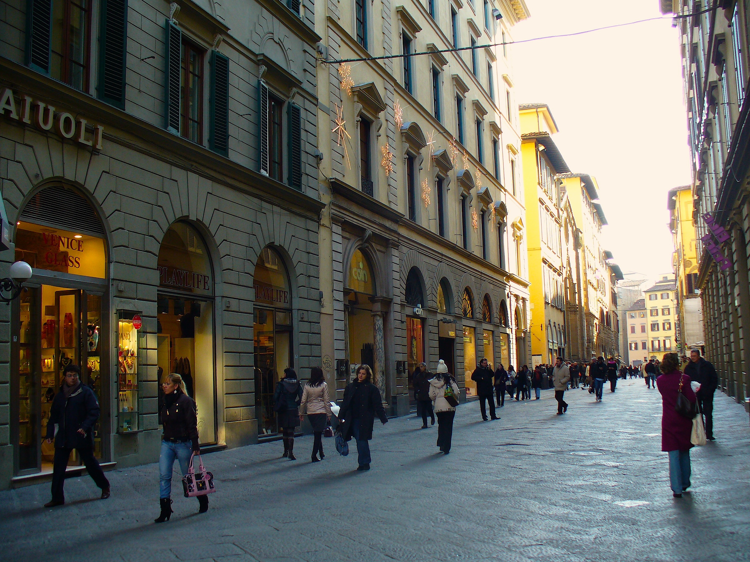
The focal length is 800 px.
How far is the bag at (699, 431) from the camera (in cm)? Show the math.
Edge pixels: (698, 413), (698, 445)
Actual span ≈ 37.8 cm
Span in pixels = 445 - 413 = 32 px
Distance = focal length × actual span / span in pixels = 800 × 37.8 / 32 = 945.0 cm
